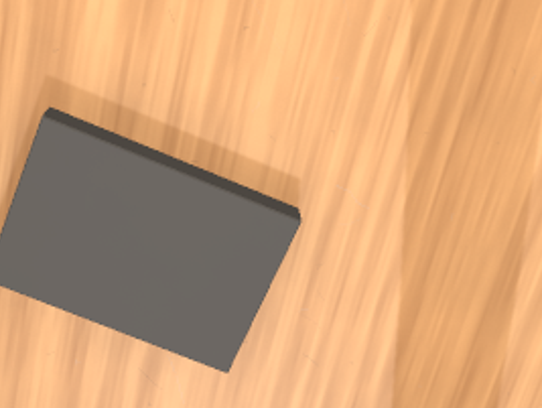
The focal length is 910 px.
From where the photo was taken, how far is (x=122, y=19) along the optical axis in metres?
0.399

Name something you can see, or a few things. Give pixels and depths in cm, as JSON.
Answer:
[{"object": "box", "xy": [141, 240], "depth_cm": 40.8}]

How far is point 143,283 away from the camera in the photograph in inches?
16.32

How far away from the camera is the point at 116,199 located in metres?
0.402

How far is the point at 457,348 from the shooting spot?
45.5 cm

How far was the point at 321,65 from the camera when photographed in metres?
0.410

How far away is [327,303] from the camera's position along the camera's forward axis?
0.445 metres
